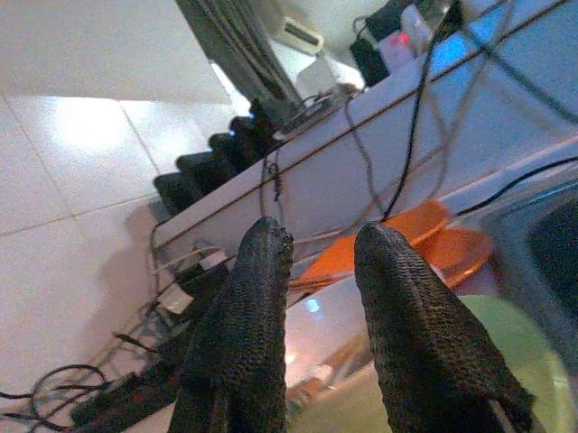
depth at the point at column 135, row 314:
69.7 cm.
viewer distance to the point at column 76, row 129:
76.4 cm.
the point at column 48, row 344 distance to camera:
56.0 cm.
Distance (the point at column 76, row 129, the point at column 135, row 314):
40.9 cm.
the point at column 191, row 223 depth estimate:
73.4 cm.
closest to lens, the point at column 203, row 200 or the point at column 477, row 17:
The point at column 477, row 17.
